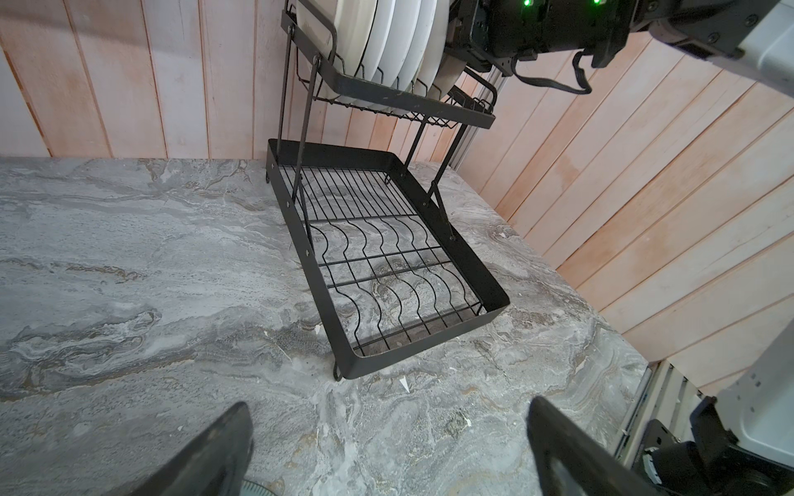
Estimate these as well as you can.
The way the dish rack @ [403, 288] must go, vertically in the frame, to land at the plate @ [434, 52] is up.
Horizontally, the plate @ [434, 52] falls on this side of the gripper in the photo: right
the depth move for the plate @ [434, 52] to reach the dish rack @ [403, 288], relative to the camera, is farther
Best lateral move for the gripper to line up with the dish rack @ [403, 288]: right.
